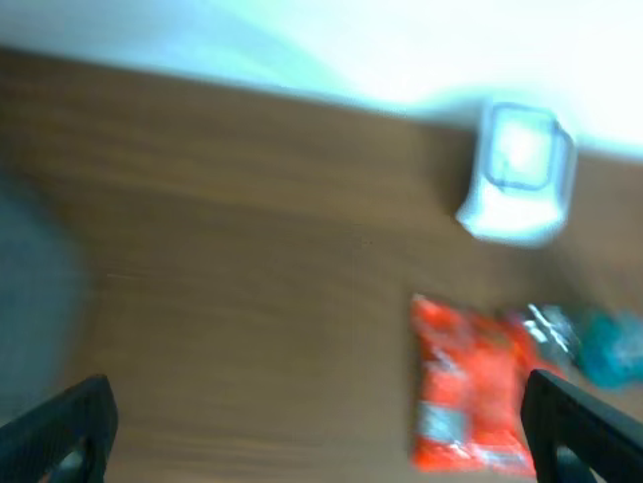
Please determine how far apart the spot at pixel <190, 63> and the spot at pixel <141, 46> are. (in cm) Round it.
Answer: 6 centimeters
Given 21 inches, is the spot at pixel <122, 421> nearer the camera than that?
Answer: yes
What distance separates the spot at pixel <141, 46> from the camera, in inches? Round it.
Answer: 20 inches
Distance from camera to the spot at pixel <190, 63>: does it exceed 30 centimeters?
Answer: yes
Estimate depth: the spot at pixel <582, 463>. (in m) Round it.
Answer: 0.08 meters
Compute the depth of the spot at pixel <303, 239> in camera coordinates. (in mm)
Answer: 498 millimeters
